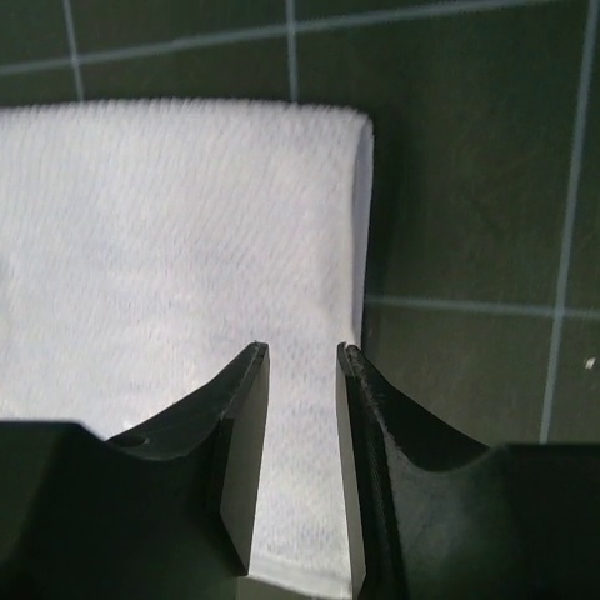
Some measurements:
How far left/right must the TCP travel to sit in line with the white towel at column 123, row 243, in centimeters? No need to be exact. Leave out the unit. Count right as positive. -9
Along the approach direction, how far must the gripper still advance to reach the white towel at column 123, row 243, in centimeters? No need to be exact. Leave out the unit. 9
